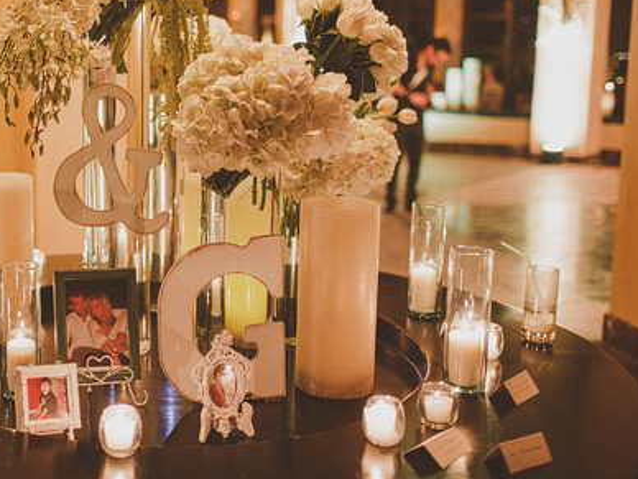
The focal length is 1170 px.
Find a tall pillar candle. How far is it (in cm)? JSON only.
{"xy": [337, 297], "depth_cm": 178.4}
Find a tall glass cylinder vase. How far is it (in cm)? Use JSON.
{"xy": [157, 183], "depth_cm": 198.2}
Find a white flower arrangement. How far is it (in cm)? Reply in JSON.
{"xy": [51, 7], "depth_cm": 173.3}
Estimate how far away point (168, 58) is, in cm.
194.5
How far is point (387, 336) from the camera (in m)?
2.056
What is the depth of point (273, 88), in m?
1.614
